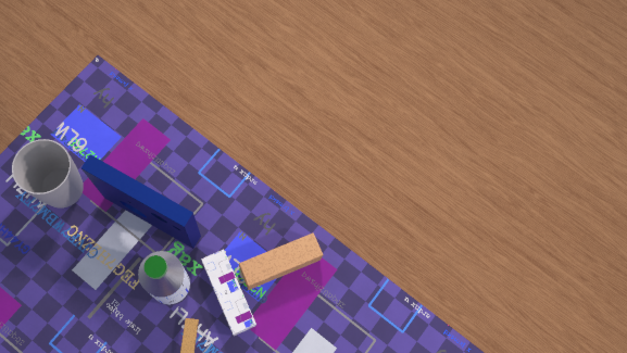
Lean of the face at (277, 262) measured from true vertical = 90 deg
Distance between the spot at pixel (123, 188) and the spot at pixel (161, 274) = 0.142 metres
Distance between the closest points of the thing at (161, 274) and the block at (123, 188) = 0.037 metres
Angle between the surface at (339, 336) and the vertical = 90 deg
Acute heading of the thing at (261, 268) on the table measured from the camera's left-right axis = 24 deg
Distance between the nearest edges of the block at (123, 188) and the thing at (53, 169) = 0.029 metres
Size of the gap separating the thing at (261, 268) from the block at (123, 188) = 0.081 metres
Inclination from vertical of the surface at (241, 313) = 90 deg
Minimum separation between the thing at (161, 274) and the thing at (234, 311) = 0.028 metres
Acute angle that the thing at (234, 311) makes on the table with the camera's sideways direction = 65 deg
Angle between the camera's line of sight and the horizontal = 72 deg
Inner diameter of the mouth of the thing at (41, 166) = 0.082 metres
